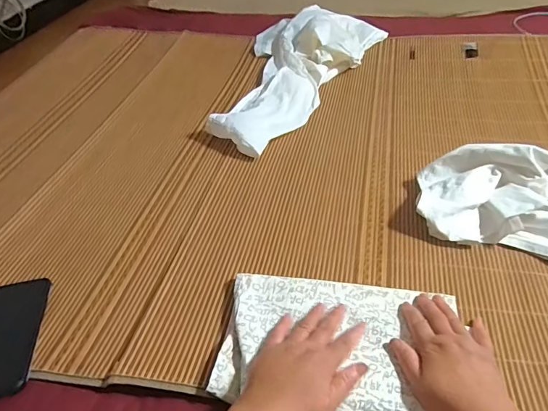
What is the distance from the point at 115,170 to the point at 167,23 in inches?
29.09

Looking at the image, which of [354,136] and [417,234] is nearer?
[417,234]

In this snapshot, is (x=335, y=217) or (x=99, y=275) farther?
(x=335, y=217)

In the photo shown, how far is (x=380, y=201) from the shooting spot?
667mm

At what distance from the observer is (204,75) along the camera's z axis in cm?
103.1

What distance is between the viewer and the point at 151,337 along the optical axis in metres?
0.517

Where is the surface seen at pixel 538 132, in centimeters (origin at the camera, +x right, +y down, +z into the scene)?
(54.0, -15.0, 80.1)

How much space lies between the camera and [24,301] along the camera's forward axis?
55.8 centimetres

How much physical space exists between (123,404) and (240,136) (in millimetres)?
466

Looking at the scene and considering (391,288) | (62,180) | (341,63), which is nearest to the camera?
(391,288)

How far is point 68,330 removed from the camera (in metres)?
0.532

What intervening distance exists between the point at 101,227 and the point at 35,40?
2312 mm

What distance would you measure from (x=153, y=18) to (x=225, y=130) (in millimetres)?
779

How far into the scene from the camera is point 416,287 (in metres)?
0.541

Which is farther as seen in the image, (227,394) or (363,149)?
(363,149)

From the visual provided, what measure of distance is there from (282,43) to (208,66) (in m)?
0.196

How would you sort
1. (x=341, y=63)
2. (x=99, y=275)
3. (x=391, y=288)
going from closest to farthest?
1. (x=391, y=288)
2. (x=99, y=275)
3. (x=341, y=63)

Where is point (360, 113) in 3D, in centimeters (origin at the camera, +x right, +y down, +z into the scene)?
(18.8, -19.9, 88.0)

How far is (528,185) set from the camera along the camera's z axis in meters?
0.572

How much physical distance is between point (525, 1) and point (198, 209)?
50.43 inches

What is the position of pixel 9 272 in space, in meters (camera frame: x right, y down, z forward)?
(-0.372, 0.095, 0.611)

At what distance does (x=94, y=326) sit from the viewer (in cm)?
53.6

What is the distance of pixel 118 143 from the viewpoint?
0.845m
